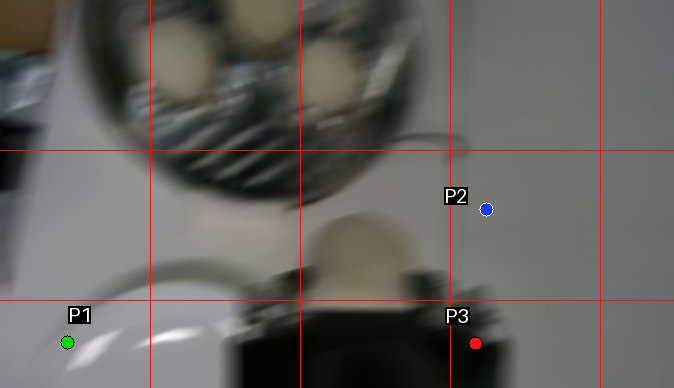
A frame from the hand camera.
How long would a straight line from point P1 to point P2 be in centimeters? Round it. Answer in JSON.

{"result_cm": 60}

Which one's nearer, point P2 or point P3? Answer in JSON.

{"result": "point P3"}

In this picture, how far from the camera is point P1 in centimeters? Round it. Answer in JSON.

{"result_cm": 40}

